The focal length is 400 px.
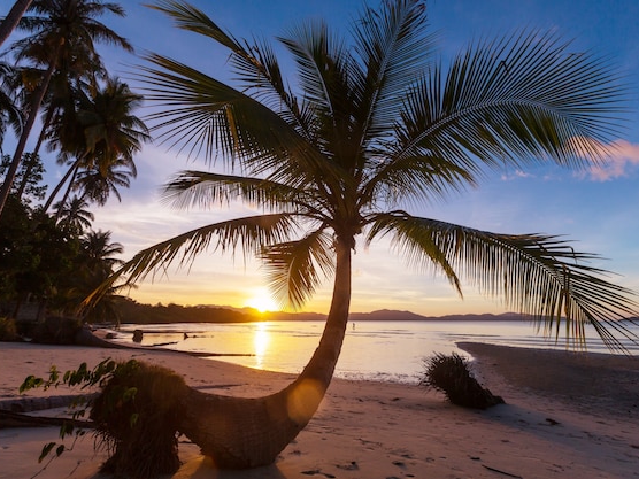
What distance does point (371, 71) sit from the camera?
494cm

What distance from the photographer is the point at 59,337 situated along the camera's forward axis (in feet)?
59.2

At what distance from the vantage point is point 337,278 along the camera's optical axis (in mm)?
4591

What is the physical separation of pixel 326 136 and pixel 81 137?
2624cm

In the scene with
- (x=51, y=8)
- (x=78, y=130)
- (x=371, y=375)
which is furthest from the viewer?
(x=78, y=130)

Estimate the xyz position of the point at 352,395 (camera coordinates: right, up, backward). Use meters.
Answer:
(0.77, -3.65, -9.36)

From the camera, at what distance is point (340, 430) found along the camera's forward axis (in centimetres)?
531

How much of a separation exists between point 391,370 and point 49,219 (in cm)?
2113

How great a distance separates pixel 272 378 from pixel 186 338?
30.3 metres

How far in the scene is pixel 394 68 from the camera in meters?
4.93

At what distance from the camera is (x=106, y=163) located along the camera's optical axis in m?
25.8

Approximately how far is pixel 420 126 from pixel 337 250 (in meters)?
1.75

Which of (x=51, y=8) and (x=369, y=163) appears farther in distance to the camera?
(x=51, y=8)

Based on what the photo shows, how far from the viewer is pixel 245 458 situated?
3.31 m

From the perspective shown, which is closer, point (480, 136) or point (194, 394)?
point (194, 394)

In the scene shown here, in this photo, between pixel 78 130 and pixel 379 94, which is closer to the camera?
pixel 379 94

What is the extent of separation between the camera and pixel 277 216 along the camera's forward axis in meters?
5.38

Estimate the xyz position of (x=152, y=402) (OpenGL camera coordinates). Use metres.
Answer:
(-1.24, -1.21, -3.01)

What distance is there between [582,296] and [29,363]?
12.3 meters

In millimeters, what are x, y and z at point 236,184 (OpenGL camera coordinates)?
(-1122, 747, -5447)

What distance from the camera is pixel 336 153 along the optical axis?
4895mm

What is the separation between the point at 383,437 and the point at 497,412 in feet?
12.3

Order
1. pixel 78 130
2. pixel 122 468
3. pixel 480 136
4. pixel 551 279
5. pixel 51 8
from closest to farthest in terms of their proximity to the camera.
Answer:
pixel 122 468
pixel 551 279
pixel 480 136
pixel 51 8
pixel 78 130
